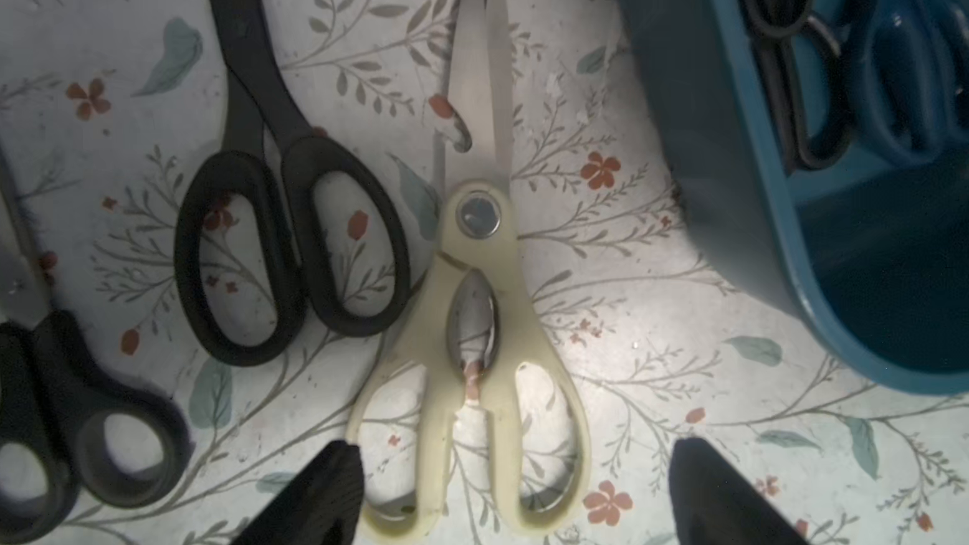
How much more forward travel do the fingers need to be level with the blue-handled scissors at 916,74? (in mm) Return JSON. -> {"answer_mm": 97}
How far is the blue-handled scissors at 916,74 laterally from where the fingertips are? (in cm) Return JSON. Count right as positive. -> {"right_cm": 14.9}
